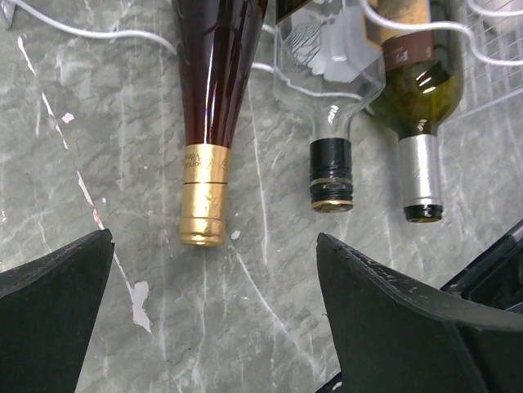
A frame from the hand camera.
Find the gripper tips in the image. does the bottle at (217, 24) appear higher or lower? The bottle at (217, 24) is higher in the image.
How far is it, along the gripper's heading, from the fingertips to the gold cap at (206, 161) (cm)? The gold cap at (206, 161) is 7.7 cm ahead.
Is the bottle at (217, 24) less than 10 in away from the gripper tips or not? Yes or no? yes
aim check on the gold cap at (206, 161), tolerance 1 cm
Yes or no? no
